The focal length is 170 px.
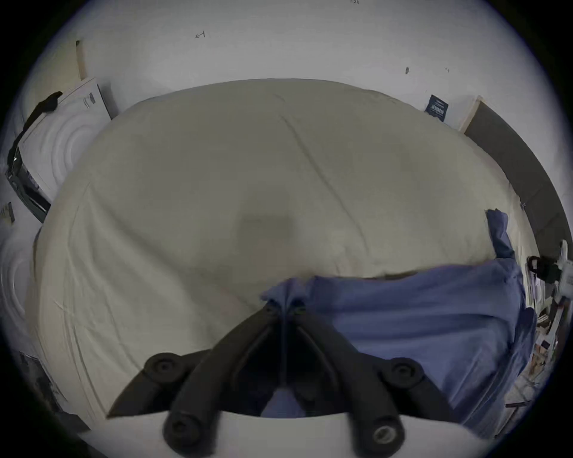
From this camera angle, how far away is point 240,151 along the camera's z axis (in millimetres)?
197

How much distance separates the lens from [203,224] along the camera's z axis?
5.58 inches

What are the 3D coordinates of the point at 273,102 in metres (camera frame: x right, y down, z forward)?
(-0.030, -0.282, 0.306)

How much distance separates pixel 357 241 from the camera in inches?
5.65

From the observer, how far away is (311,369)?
0.204 feet

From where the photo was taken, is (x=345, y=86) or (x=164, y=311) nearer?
(x=164, y=311)

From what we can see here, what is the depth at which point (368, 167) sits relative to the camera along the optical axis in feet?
0.65

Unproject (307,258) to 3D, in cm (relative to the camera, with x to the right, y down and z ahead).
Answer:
(1.7, 2.3, 13.3)

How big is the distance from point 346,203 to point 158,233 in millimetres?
190

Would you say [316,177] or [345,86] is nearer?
[316,177]

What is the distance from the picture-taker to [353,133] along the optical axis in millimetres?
244

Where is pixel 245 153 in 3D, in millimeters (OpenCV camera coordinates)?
(-52, -97, 196)

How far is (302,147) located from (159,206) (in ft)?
0.62

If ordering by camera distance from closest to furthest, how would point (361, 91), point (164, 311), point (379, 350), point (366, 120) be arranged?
point (164, 311), point (379, 350), point (366, 120), point (361, 91)

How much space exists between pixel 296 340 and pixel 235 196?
0.13 m

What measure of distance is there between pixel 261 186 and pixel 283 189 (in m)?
0.02

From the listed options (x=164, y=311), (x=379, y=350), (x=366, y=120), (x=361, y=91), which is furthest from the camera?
(x=361, y=91)

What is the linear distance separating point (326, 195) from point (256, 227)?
0.08 m

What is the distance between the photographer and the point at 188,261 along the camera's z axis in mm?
124

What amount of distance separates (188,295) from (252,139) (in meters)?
0.21

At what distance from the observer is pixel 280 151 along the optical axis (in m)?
0.20

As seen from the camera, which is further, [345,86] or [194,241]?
[345,86]

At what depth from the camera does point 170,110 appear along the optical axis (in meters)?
0.32
